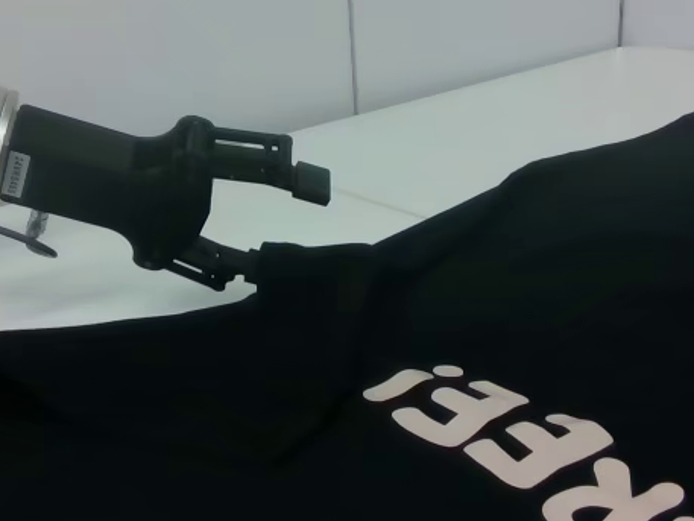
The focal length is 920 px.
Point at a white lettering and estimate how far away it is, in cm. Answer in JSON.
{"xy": [632, 512], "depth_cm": 32.0}
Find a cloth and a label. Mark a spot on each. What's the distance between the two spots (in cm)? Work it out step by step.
Cloth: pixel (476, 416), depth ≈ 38.6 cm
Label: pixel (17, 166), depth ≈ 41.7 cm
Difference across the image ≈ 22.8 cm
Depth difference = 41.7 - 38.6 = 3.1 cm
Straight-line distance = √(difference across the image² + depth difference²) = √(22.8² + 3.1²) = 23.0 cm
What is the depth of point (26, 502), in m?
0.36
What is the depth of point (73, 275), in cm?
59.9
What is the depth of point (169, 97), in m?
0.85
